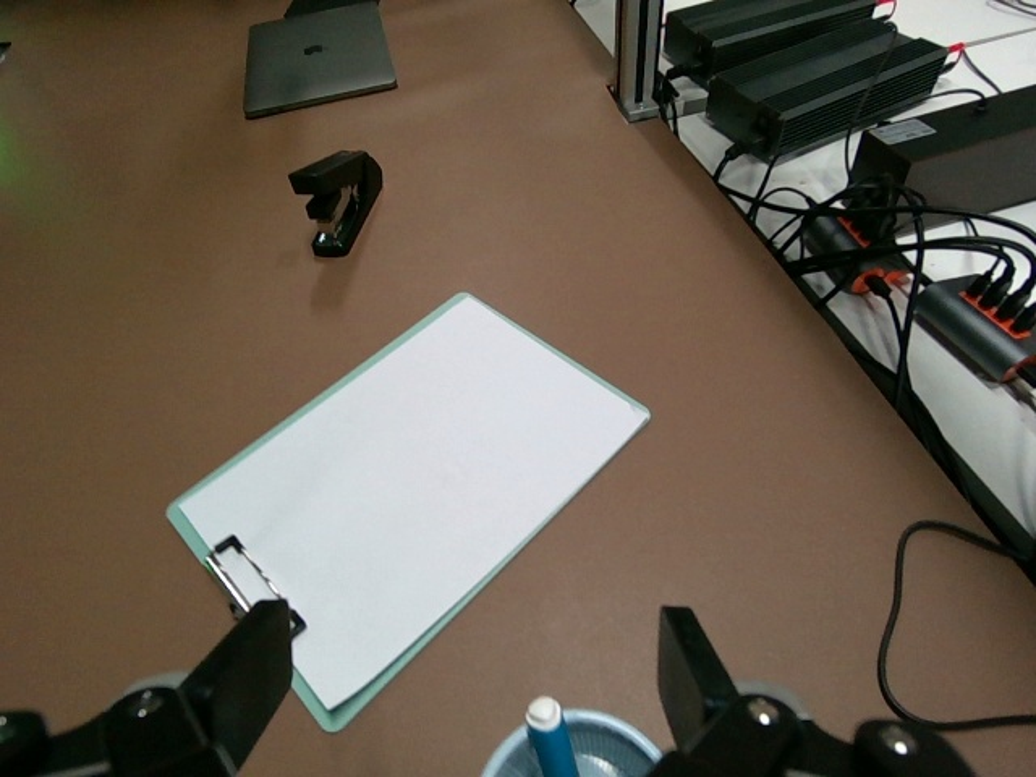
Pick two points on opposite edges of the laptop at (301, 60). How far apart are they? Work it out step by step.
Real size ≈ 20.9 cm
Edges: (247, 72), (386, 42)
Size in pixels = sqrt((386 - 247)^2 + (72 - 42)^2) = 142 px
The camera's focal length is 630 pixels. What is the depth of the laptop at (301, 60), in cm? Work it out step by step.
Distance = focal length * real size / size in pixels = 630 * 20.9 / 142 = 92.7 cm
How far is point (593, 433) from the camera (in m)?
0.477
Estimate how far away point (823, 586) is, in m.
0.392
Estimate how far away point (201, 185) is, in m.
0.751
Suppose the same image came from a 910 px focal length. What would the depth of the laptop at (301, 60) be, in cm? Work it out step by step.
Distance = focal length * real size / size in pixels = 910 * 20.9 / 142 = 133.9 cm
